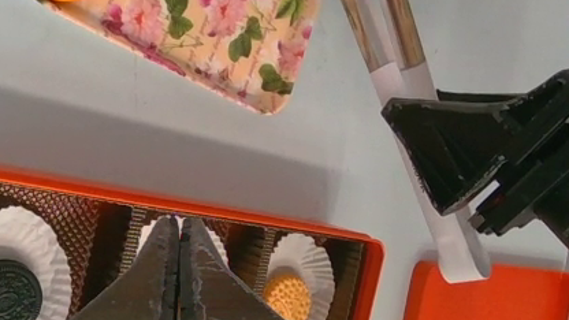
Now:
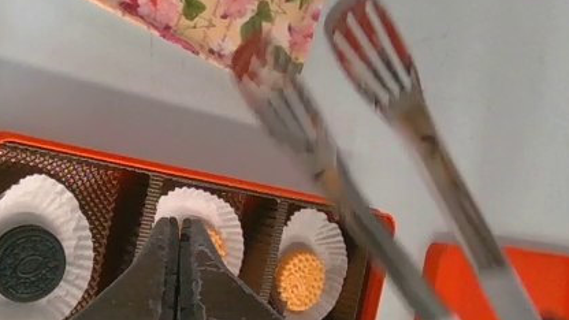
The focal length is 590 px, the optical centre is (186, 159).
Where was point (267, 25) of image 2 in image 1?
[256, 43]
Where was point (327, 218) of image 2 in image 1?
[314, 241]
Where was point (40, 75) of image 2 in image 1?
[16, 99]
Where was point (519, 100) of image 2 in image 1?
hidden
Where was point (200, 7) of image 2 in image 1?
[187, 25]
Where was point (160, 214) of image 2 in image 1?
[142, 243]
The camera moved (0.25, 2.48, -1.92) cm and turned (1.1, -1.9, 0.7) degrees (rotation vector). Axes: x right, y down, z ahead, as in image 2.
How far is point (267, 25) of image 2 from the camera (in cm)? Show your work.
Same point in image 1: (256, 43)
Lens distortion: small
With the camera's turn undone = (256, 43) rotated by (-1.1, 1.9, -0.7) degrees = (274, 53)
Parallax in y = 53 - 25 = 28 px
Pixels from centre = 53 - 159 = -106 px
Depth = (focal length * move down - pixels from centre * move ahead) / parallax = (590 * 2.48 - (-106) * (-1.92)) / 28 = (1463.2 - 203.52) / 28 = 1259.68 / 28 = 45.0 cm
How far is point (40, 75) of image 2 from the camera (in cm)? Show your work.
Same point in image 1: (16, 99)
Lens distortion: small
With the camera's turn undone = (16, 99) rotated by (-1.1, 1.9, -0.7) degrees = (37, 113)
Parallax in y = 113 - 75 = 38 px
Pixels from centre = 113 - 159 = -46 px
Depth = (focal length * move down - pixels from centre * move ahead) / parallax = (590 * 2.48 - (-46) * (-1.92)) / 38 = (1463.2 - 88.32) / 38 = 1374.88 / 38 = 36.2 cm
